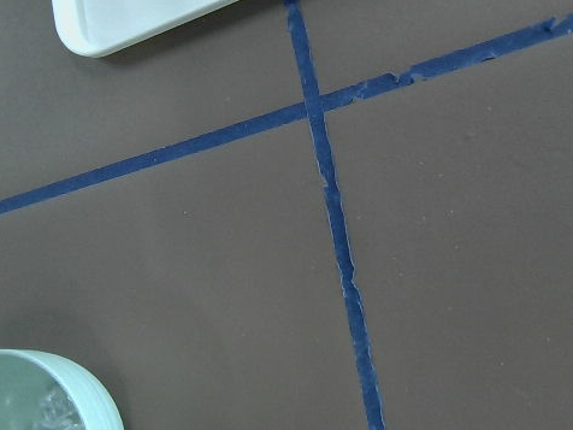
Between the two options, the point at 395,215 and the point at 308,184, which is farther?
the point at 308,184

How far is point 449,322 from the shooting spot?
0.290 meters

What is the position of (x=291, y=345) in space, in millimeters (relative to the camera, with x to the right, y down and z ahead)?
(3, 77, 326)

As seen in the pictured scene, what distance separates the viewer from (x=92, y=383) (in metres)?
0.348

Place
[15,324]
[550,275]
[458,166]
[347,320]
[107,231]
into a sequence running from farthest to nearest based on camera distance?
[15,324], [107,231], [347,320], [458,166], [550,275]

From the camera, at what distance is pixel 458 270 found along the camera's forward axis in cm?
29.0

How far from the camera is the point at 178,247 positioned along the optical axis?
0.362m

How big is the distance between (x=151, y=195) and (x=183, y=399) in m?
0.133

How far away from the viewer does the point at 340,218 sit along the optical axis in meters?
0.318

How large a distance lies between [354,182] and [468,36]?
98 millimetres

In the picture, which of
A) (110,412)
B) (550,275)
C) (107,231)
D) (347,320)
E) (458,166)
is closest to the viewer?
(550,275)

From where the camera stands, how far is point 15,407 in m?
0.385

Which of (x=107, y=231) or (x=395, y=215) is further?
(x=107, y=231)

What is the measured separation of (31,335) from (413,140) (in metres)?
0.303

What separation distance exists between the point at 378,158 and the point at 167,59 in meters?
0.159

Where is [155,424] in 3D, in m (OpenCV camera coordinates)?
(-0.085, 0.136, 0.362)

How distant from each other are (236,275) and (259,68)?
5.02 inches

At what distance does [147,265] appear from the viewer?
37.1 centimetres

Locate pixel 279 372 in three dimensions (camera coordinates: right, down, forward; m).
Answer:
(-0.004, 0.094, 0.329)

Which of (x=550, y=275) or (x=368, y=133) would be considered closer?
(x=550, y=275)

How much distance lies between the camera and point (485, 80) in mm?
289

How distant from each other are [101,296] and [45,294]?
0.168 ft

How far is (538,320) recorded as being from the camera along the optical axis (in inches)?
10.75
